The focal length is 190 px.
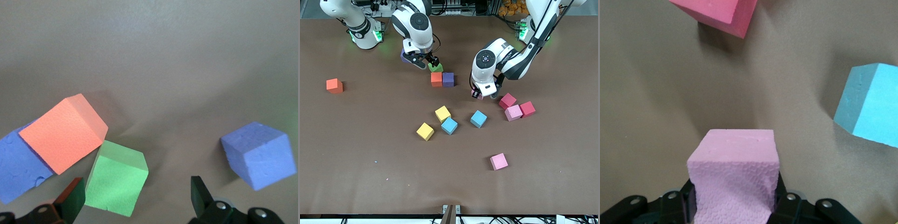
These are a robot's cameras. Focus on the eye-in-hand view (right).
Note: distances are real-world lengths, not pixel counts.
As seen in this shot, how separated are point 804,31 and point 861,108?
10.2cm

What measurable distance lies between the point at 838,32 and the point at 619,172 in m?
0.334

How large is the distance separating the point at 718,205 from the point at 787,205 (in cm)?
4.9

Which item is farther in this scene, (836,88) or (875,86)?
(836,88)

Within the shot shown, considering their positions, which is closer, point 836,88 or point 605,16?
point 836,88

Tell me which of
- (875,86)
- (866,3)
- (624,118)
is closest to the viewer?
(875,86)

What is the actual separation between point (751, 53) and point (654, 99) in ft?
0.448

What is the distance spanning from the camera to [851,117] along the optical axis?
17.0 centimetres

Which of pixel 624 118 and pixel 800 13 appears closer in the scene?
pixel 800 13

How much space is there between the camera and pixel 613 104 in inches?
10.06

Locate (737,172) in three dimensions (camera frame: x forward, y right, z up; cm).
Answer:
(12.2, -0.8, -3.8)

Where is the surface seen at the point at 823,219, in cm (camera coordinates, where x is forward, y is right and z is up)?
(9.9, 3.9, -5.6)

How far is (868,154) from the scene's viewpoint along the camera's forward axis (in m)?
0.215

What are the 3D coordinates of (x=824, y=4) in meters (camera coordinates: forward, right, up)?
(0.199, 0.079, 0.112)

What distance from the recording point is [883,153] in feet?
0.698

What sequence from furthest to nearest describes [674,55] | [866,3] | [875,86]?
[674,55] > [866,3] > [875,86]

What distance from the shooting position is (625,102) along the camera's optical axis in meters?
0.252

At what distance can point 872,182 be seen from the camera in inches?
8.63

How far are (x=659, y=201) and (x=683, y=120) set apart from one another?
0.137m

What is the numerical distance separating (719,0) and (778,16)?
0.076 meters

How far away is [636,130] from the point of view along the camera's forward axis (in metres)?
0.256

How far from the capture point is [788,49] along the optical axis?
0.211 meters

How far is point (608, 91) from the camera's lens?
254mm
